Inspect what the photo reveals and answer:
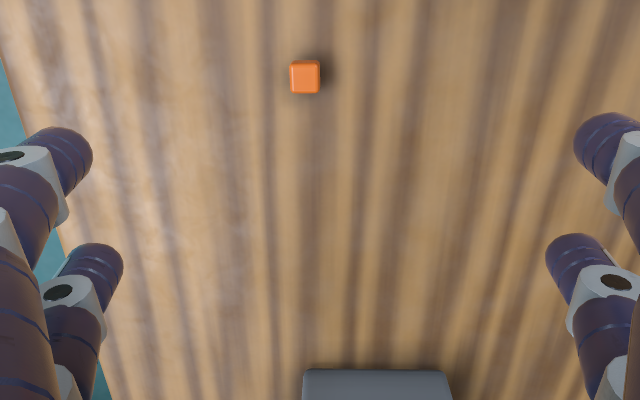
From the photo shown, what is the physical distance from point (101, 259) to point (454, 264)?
37.6 cm

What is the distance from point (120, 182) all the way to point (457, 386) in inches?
18.88

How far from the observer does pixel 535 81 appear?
0.389 m

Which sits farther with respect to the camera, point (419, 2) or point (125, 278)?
point (125, 278)

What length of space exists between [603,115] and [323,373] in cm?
45.4

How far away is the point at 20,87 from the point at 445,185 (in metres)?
0.416

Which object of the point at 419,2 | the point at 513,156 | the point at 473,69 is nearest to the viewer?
the point at 419,2

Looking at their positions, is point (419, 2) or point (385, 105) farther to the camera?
point (385, 105)

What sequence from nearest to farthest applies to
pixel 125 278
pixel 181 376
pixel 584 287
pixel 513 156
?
pixel 584 287 < pixel 513 156 < pixel 125 278 < pixel 181 376

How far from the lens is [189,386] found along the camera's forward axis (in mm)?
576

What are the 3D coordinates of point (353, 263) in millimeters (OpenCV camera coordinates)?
(37, 71, 482)

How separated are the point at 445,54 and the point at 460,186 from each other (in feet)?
0.430

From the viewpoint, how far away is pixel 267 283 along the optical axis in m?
0.497

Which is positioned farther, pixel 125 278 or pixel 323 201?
pixel 125 278

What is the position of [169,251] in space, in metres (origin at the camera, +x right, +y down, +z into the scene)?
(-0.167, 0.057, 0.480)

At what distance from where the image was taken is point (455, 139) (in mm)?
415

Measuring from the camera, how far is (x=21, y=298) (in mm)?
89

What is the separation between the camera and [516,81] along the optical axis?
15.31 inches

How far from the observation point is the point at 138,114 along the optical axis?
0.411 metres

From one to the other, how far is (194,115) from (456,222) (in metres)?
0.286

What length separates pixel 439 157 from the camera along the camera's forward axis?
0.423m

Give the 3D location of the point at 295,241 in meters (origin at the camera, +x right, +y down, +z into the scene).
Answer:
(-0.027, 0.045, 0.470)

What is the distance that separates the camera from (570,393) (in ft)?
1.853
